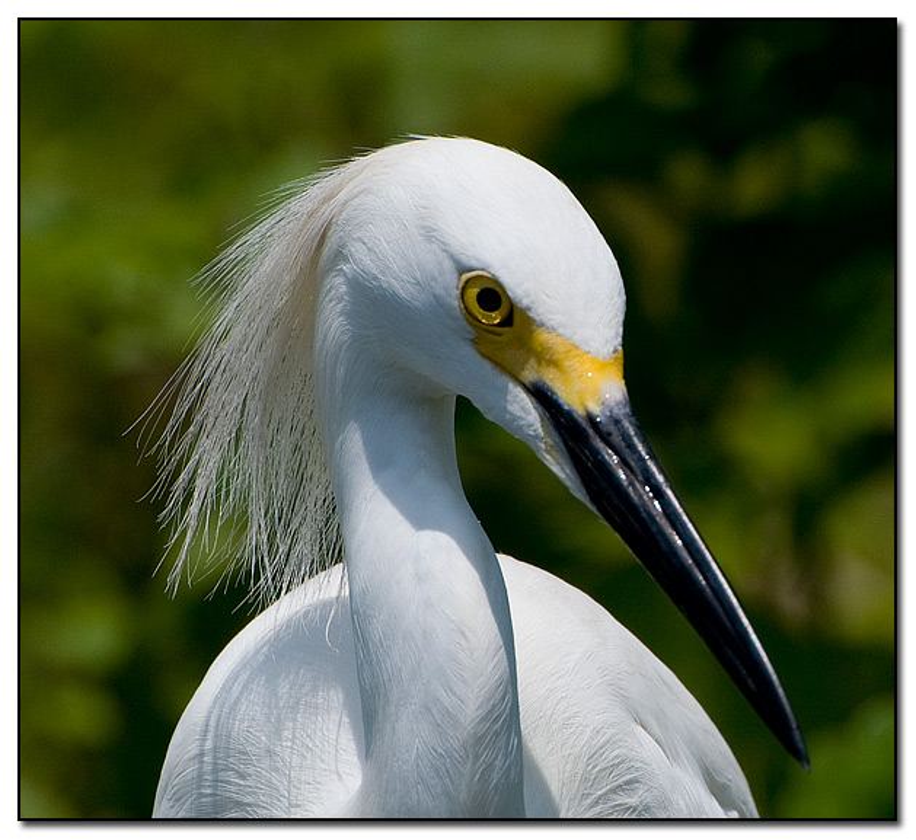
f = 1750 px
Input: The spot at pixel (x=332, y=650) to the white bird at (x=417, y=552), how far?
Output: 81 mm
Input: Which one is less deep in the scene, the white bird or the spot at pixel (x=332, y=650)?
Output: the white bird
Input: I want to know how far the spot at pixel (x=374, y=521) is from the camera.
Output: 325 mm
Input: Is the spot at pixel (x=280, y=361) nearer to the point the photo was taken from than the spot at pixel (x=535, y=673)?
Output: yes
Input: What is the Euclidean distance between the spot at pixel (x=280, y=361) and the spot at pixel (x=535, y=673)?
Output: 102 mm
